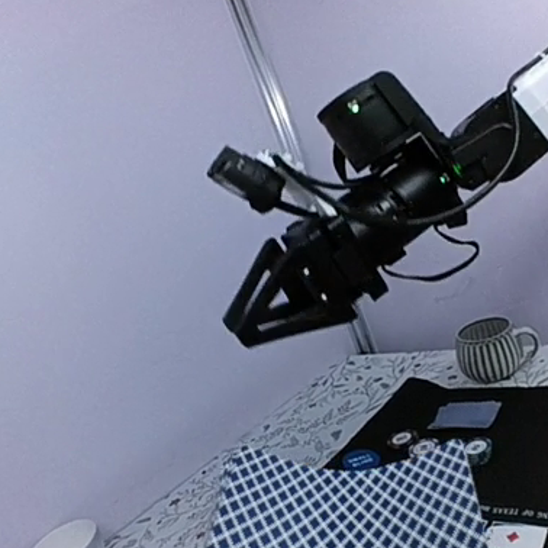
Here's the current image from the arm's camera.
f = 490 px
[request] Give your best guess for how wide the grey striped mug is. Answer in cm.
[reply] The real width of the grey striped mug is roughly 12.7 centimeters.
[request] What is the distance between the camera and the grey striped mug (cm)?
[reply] From where the picture was taken, the grey striped mug is about 68.9 centimeters away.
